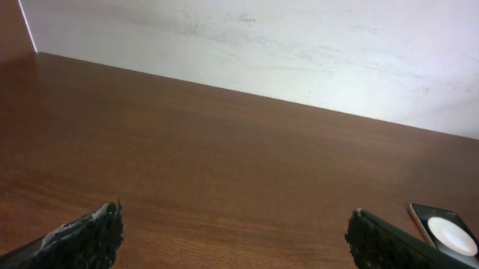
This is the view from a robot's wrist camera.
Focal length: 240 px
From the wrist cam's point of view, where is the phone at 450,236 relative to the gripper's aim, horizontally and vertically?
right 28.2cm and down 19.2cm
